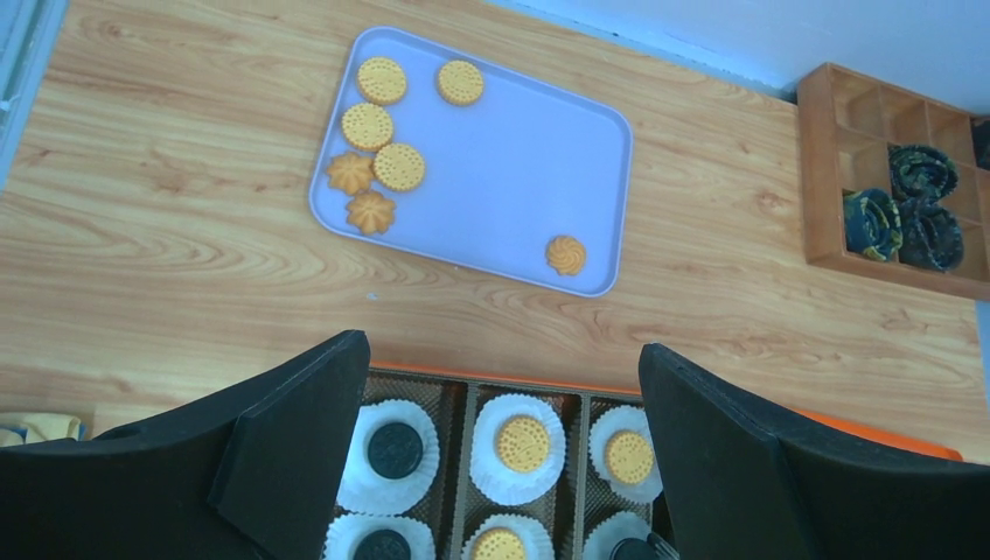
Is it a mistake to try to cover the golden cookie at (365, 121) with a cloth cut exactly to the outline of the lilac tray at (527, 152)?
no

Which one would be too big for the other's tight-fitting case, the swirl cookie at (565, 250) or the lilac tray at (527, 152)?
the lilac tray

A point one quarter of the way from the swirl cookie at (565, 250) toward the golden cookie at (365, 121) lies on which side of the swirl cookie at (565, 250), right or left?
left

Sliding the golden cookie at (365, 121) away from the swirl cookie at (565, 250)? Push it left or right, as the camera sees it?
left

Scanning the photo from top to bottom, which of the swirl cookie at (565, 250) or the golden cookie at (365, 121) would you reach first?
the golden cookie

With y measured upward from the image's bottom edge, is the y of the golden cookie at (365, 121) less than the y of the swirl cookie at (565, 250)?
no

